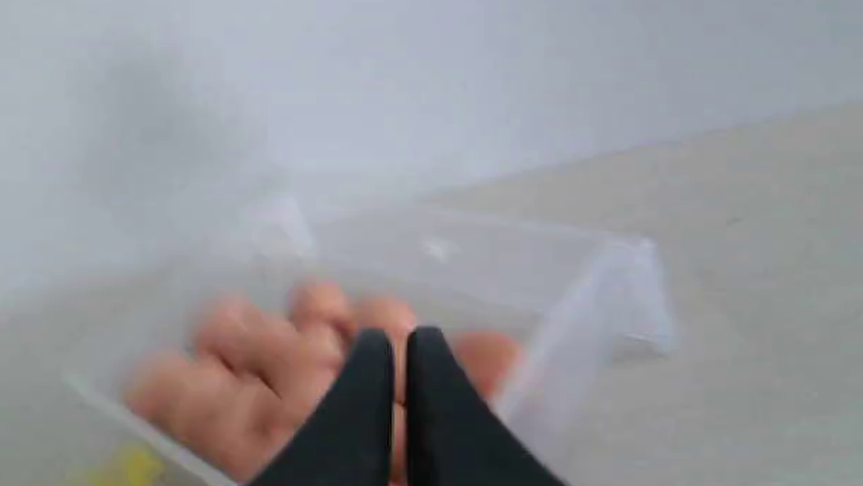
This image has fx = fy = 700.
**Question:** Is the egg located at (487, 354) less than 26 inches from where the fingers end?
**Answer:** yes

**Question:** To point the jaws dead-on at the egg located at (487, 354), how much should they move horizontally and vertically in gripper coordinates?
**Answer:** 1.9 inches to the right and 5.9 inches down

